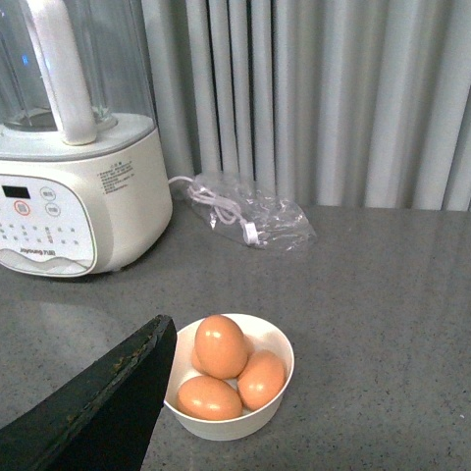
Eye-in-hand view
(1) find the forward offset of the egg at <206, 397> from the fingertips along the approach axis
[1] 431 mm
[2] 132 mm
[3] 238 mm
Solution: 2
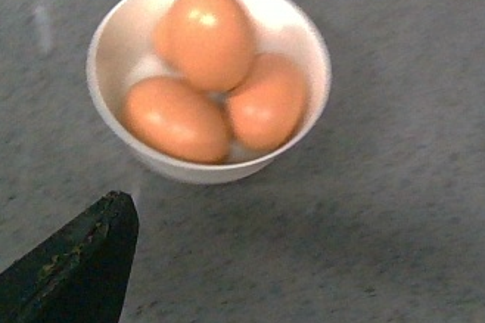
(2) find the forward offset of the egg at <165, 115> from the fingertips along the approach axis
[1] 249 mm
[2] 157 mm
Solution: 2
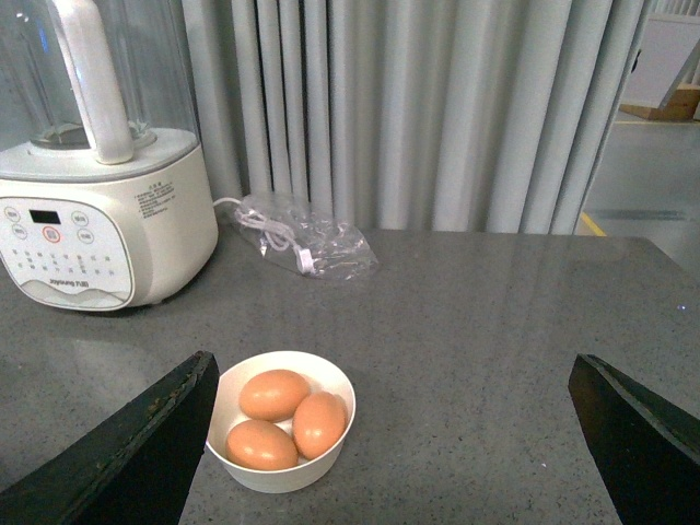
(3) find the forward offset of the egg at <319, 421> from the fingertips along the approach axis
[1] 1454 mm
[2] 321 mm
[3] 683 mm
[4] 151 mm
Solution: 4
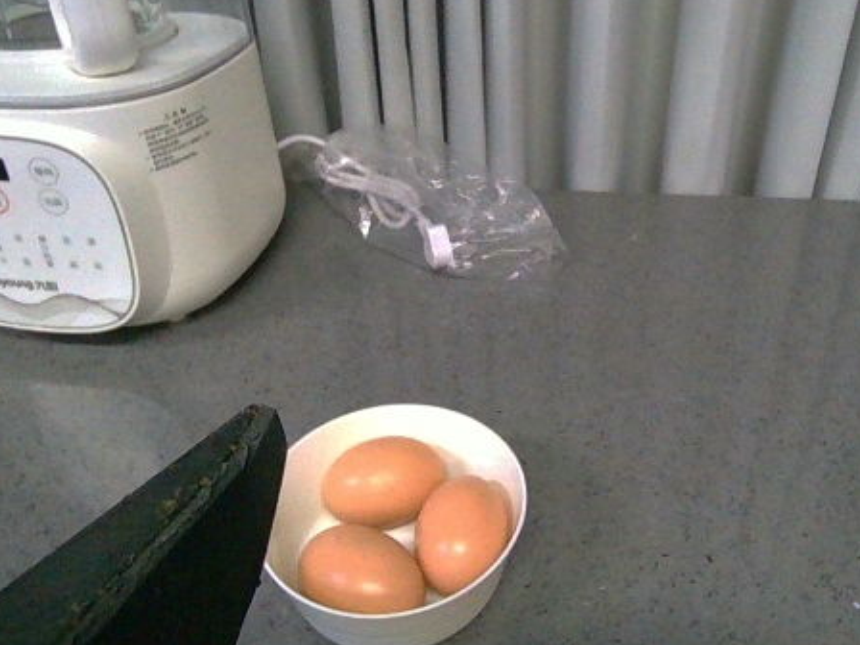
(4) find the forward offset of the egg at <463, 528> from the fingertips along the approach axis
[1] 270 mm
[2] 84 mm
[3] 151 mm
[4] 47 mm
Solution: 3
